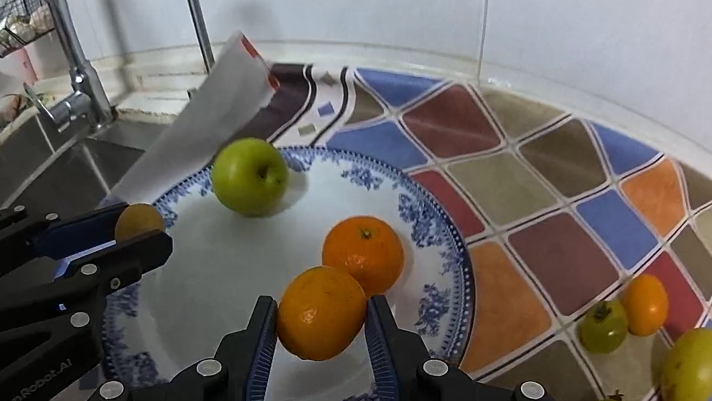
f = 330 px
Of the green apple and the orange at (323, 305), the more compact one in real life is the orange.
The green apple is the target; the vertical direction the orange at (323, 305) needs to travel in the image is up.
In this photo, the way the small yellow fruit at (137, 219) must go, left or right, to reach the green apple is right.
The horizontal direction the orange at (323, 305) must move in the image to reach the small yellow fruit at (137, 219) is left.
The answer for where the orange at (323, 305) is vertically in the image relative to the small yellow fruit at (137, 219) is down.
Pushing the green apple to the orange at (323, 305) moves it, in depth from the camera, closer
